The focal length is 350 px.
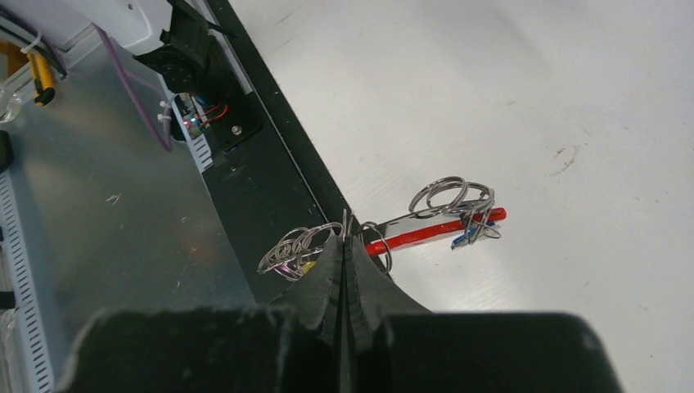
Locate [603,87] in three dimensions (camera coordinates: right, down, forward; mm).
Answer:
(287, -126, 393)

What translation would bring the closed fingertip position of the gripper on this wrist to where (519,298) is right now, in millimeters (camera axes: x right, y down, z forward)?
(181, 86, 219)

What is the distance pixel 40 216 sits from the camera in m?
0.58

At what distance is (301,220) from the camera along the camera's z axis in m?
0.45

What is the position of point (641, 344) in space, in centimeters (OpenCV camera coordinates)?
(27.9, 13.8, 33.3)

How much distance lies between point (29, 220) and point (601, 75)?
86.5 centimetres

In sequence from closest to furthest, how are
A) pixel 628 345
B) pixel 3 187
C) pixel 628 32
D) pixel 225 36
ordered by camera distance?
1. pixel 628 345
2. pixel 628 32
3. pixel 225 36
4. pixel 3 187

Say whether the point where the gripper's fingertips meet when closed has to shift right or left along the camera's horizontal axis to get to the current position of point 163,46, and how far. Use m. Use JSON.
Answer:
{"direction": "left", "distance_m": 0.210}

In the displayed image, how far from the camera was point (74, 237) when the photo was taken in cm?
55.6

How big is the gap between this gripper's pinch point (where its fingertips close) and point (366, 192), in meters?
0.29

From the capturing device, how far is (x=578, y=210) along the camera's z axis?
0.37 metres

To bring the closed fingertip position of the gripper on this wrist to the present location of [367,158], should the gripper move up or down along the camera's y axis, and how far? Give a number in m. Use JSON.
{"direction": "up", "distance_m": 0.070}

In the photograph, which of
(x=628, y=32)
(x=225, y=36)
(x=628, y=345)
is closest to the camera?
(x=628, y=345)

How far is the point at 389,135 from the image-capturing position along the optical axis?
1.468 feet

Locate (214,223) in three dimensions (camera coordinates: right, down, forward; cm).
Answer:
(-18.6, 3.3, 49.0)

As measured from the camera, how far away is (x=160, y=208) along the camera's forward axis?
1.707ft

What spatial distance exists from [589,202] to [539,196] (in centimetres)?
4.8

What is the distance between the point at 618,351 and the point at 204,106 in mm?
584

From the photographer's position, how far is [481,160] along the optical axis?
0.41 metres

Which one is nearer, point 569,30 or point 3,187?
point 569,30

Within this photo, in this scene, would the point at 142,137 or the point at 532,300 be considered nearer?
the point at 532,300

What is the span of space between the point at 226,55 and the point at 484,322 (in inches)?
23.81

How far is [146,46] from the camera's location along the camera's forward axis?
1.311 feet

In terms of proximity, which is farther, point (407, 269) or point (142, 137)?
point (142, 137)

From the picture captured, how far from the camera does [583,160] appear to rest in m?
0.38

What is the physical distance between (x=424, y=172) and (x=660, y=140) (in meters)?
0.24

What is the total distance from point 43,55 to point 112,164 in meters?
0.29
